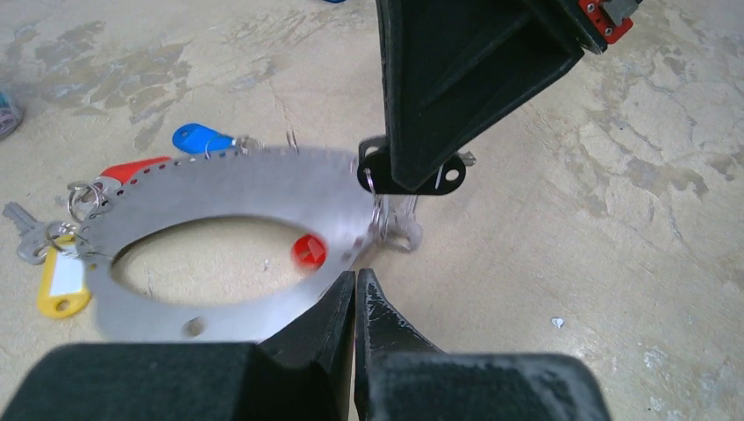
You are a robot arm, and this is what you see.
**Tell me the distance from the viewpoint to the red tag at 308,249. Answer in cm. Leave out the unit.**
20.5

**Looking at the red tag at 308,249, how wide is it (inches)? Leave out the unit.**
0.8

